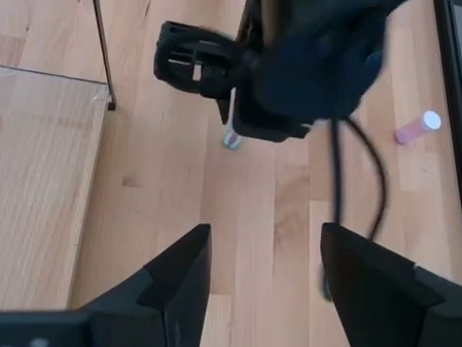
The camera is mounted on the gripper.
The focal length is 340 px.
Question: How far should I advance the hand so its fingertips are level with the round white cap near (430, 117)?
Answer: That'd be 34.7 centimetres.

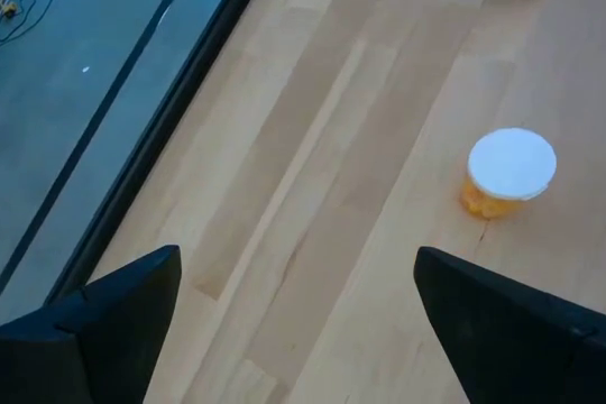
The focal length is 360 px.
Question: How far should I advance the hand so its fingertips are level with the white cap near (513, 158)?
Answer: That'd be 11.8 centimetres.

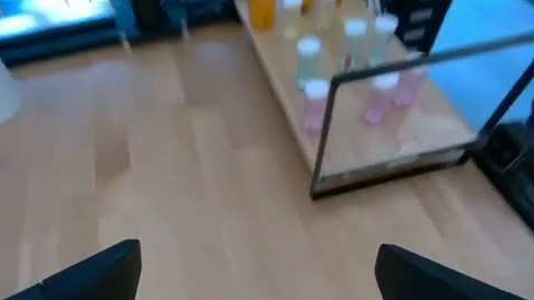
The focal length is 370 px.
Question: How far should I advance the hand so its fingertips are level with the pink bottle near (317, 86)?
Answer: That'd be 32.0 centimetres.

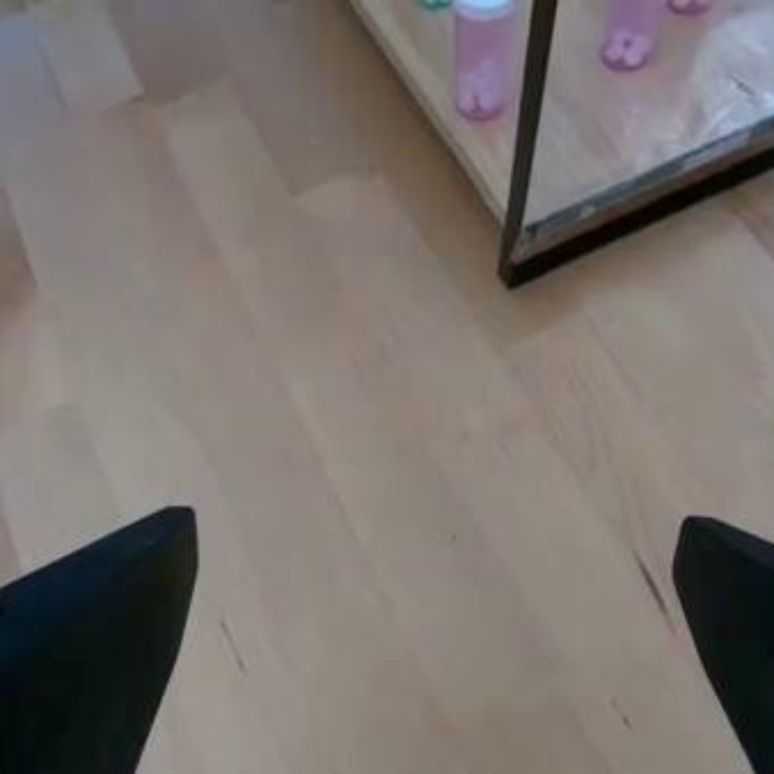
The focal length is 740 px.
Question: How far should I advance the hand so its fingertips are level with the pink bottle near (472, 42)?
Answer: That'd be 25.8 centimetres.

